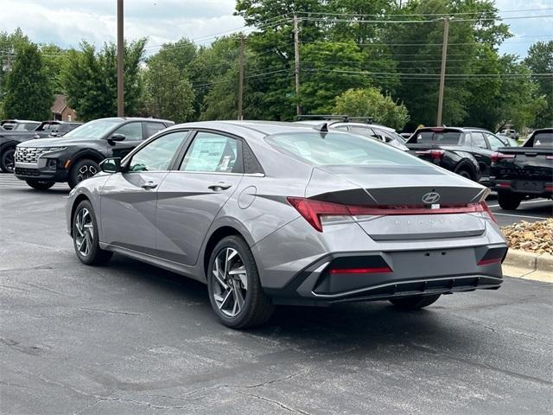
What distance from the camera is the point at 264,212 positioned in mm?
4754

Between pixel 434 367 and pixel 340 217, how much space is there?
1.14 metres

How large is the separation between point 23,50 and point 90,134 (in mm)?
39881

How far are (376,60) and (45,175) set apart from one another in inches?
2182

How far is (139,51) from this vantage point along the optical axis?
129 ft

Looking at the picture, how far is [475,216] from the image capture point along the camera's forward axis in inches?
194

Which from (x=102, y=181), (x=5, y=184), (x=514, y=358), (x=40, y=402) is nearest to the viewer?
(x=40, y=402)

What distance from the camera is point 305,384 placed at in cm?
398

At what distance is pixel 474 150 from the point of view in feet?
54.1

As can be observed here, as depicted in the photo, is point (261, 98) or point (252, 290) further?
point (261, 98)

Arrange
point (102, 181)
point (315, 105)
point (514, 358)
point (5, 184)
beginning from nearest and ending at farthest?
point (514, 358), point (102, 181), point (5, 184), point (315, 105)

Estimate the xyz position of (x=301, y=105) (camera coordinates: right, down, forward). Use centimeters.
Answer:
(221, -880, 5844)

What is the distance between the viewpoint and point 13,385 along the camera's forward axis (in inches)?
152

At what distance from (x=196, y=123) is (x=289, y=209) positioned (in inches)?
81.5

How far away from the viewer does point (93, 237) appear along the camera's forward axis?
705cm

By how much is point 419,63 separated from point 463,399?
6595cm

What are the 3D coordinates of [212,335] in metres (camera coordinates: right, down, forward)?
(-0.47, 0.93, 4.91)

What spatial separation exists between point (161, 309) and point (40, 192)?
35.5ft

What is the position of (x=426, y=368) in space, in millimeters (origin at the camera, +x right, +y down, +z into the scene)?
(965, 1038, 4340)

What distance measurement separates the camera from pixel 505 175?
520 inches

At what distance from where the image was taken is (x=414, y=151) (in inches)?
621

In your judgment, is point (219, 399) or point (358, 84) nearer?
point (219, 399)

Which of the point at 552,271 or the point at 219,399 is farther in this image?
the point at 552,271
